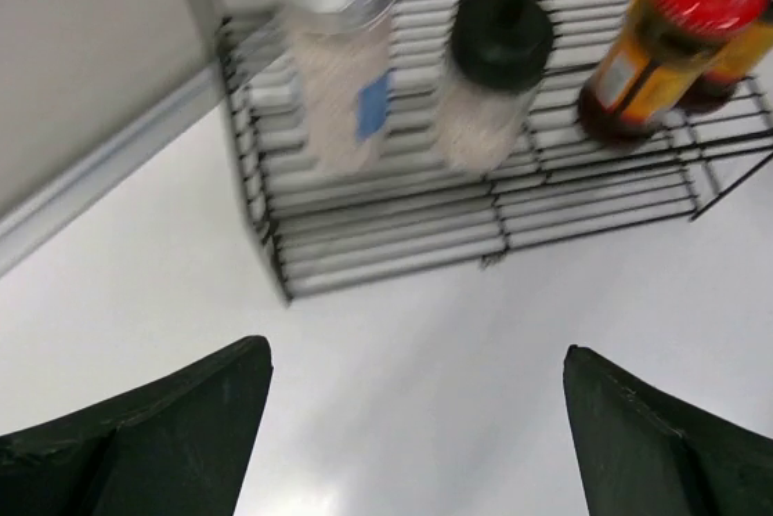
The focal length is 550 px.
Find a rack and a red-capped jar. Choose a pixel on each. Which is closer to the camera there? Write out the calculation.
Rack: pixel (412, 215), depth ≈ 53.3 cm
Red-capped jar: pixel (694, 3), depth ≈ 29.0 cm
Comparison: 29.0 < 53.3
Answer: red-capped jar
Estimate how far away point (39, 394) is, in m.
0.44
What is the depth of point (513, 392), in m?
0.49
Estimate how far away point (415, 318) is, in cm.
50.3
